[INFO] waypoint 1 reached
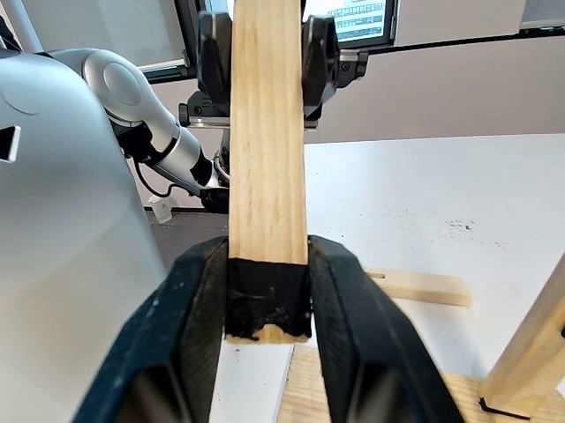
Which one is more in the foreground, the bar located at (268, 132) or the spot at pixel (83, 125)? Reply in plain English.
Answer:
Should be the bar located at (268, 132).
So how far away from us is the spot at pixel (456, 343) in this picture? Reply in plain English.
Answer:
The depth is 29.0 centimetres.
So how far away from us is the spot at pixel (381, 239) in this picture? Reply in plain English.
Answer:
44.4 centimetres.
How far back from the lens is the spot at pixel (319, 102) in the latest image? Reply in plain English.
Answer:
11.8 centimetres from the camera.
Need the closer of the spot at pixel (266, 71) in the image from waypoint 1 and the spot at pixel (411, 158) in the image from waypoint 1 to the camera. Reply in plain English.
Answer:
The spot at pixel (266, 71) in the image from waypoint 1 is closest.
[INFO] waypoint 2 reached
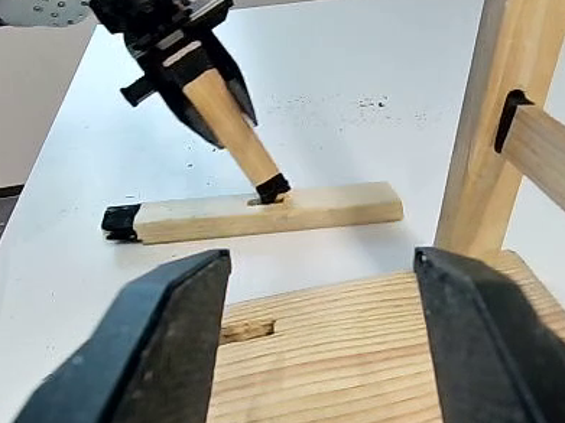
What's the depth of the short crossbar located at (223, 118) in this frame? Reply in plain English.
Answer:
Somewhere near 30.3 centimetres.
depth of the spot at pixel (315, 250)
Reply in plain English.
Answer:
Maybe 32.8 centimetres.
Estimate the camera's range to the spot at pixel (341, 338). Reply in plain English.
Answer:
The spot at pixel (341, 338) sits about 23.3 centimetres away.
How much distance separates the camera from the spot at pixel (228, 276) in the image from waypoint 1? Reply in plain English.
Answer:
Maybe 9.3 centimetres.
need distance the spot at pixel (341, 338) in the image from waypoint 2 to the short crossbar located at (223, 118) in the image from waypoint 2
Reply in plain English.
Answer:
Approximately 16.4 centimetres.
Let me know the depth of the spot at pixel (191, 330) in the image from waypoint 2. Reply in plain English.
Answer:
I'd estimate 8.2 centimetres.
